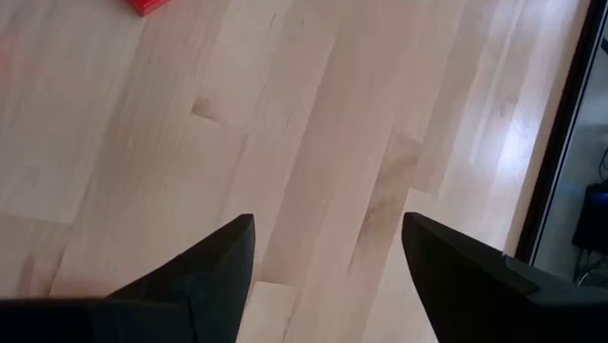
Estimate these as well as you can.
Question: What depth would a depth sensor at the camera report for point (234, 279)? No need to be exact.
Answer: About 8cm.

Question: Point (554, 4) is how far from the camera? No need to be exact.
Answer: Estimated at 45cm.

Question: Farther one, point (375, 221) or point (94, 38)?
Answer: Point (375, 221) is the more distant one.

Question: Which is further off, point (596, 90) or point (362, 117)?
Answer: That's point (596, 90).

